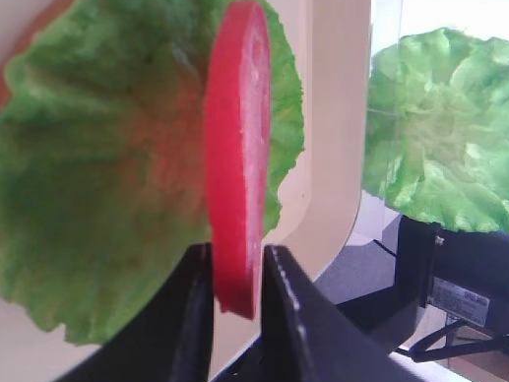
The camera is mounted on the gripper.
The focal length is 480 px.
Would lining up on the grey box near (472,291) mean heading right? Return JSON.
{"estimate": true}
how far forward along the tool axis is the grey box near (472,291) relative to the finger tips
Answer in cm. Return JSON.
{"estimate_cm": 25.8}
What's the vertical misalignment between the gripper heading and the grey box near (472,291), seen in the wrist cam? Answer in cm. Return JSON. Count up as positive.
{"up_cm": -20.5}
